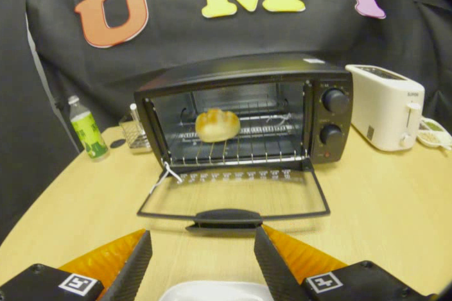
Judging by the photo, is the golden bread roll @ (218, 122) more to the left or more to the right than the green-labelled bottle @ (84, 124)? right
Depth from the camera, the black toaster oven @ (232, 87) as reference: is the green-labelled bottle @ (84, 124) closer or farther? farther
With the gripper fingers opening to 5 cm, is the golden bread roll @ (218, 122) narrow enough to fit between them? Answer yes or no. No.
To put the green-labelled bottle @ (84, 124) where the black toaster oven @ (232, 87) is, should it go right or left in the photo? right
